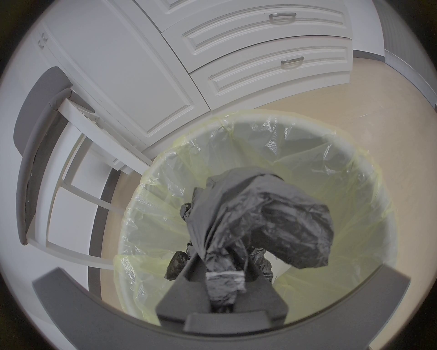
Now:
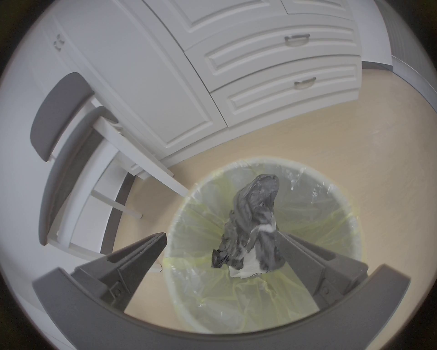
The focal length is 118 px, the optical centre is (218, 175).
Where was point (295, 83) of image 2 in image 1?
[282, 62]
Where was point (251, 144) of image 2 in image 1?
hidden
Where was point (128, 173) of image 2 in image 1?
[112, 169]
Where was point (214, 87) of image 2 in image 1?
[194, 68]
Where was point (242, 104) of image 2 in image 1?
[225, 85]
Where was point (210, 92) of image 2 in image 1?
[190, 73]
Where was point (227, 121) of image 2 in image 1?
[209, 104]
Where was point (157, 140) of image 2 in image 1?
[137, 130]
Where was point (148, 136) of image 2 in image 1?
[128, 125]
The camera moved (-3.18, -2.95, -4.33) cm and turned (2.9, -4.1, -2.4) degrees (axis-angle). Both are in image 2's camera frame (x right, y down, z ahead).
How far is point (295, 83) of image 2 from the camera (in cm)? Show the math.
Same point in image 1: (282, 62)
Lens distortion: too large to triangulate
Depth by eye ≈ 35.9 cm
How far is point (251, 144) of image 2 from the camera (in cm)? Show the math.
Same point in image 1: hidden, so can't triangulate
Depth by eye ≈ 52.6 cm
